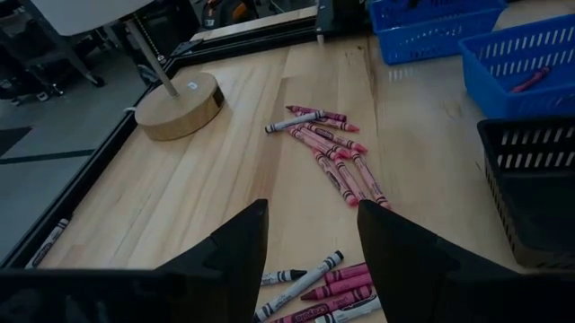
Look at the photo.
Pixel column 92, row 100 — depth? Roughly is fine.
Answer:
~111 inches
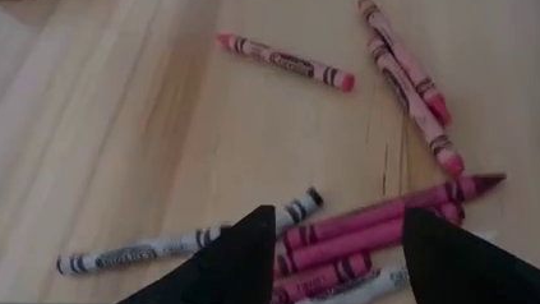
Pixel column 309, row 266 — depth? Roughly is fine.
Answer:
~6 inches
